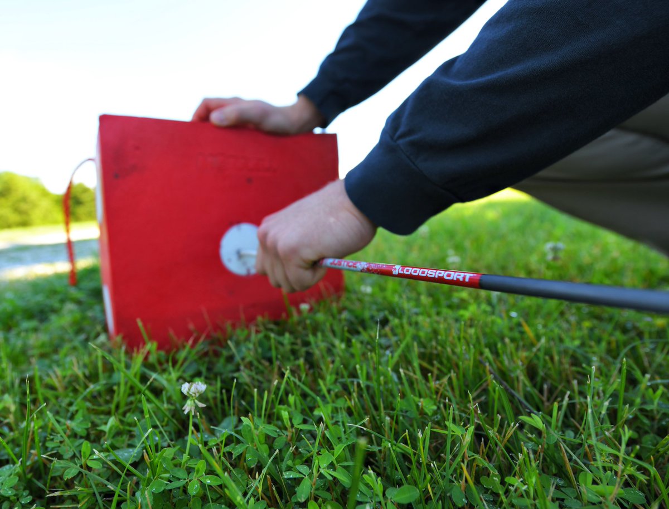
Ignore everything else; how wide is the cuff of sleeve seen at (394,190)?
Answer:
It measures about 8.2 cm.
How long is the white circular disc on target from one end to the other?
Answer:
Probably 7.5 cm.
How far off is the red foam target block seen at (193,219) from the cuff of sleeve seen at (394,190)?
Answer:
About 32.8 cm apart.
